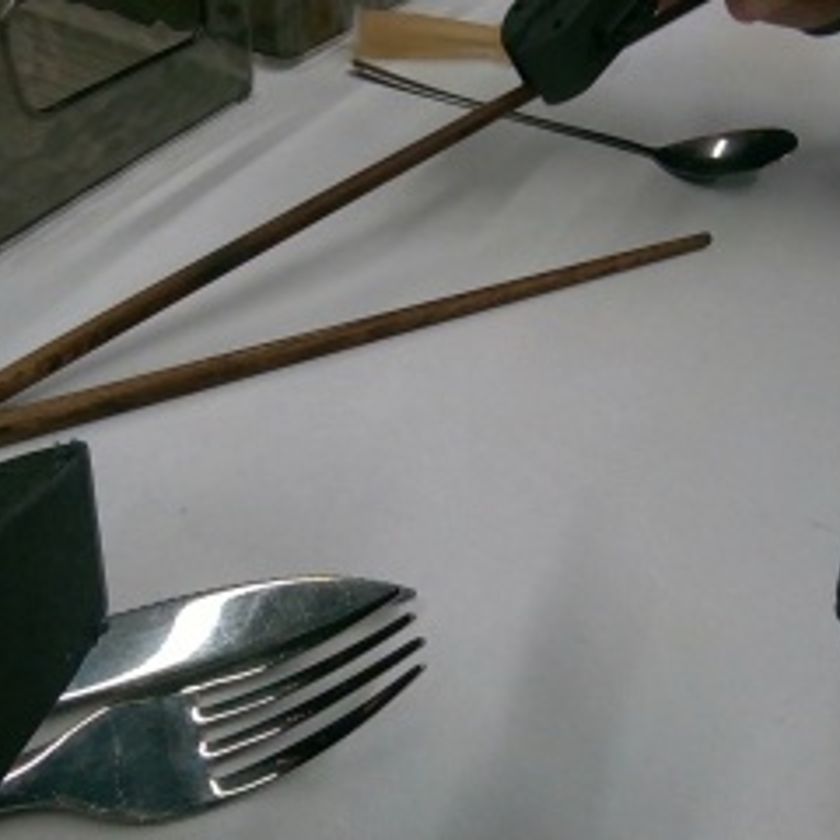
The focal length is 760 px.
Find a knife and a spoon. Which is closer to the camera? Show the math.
Knife: pixel (176, 638), depth ≈ 14.5 cm
Spoon: pixel (708, 159), depth ≈ 29.2 cm
Depths: 14.5 < 29.2
Closer: knife
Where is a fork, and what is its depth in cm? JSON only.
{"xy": [138, 768], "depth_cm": 12.9}
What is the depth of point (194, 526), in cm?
16.6
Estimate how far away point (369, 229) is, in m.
0.25
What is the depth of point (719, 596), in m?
0.17
